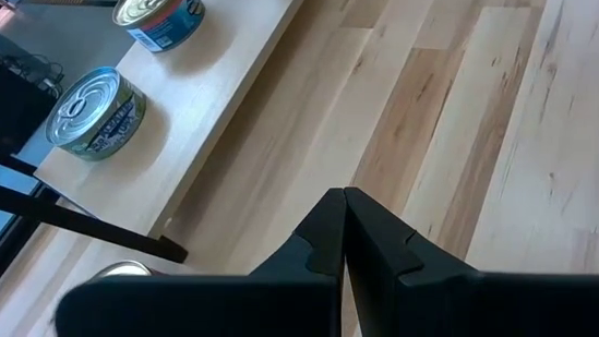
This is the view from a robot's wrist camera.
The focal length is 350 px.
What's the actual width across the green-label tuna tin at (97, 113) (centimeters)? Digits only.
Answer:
7.9
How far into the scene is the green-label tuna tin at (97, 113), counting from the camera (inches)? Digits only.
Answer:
11.8
